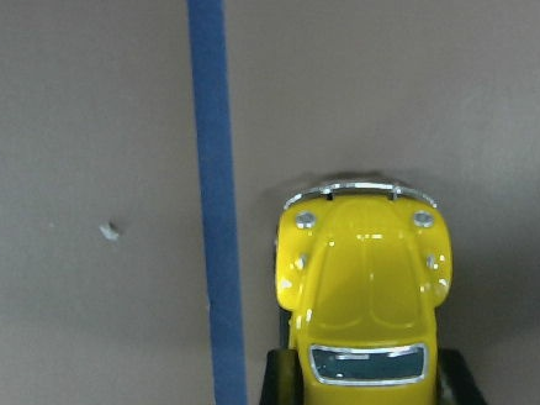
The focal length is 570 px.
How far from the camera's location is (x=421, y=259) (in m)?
0.15

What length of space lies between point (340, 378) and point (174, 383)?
6.7 cm

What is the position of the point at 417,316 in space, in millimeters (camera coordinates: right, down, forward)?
(37, 29, 143)

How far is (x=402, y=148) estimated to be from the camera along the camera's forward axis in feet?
0.55

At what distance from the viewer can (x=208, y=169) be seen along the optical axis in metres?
0.17

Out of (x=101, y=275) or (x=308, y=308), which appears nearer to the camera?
(x=308, y=308)

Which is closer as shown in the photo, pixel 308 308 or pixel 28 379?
pixel 308 308

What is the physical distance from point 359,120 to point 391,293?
0.05 meters

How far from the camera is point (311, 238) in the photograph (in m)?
0.15

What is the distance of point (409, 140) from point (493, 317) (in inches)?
2.52

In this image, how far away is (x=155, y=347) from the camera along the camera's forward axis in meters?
0.18

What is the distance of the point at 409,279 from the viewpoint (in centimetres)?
14.6

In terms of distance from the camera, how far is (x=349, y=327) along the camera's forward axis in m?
0.14

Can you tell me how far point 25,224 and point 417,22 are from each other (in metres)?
0.13

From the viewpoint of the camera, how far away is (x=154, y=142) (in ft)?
0.56

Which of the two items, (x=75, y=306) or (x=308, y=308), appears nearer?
(x=308, y=308)

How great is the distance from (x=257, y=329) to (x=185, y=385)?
2.9 centimetres

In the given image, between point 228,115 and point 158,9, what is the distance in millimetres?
35

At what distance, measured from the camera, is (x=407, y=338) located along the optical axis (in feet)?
0.47

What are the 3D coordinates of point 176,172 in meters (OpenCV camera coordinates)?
(-0.027, -0.009, 0.172)

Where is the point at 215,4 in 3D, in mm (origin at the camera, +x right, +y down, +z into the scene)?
(-16, -56, 162)
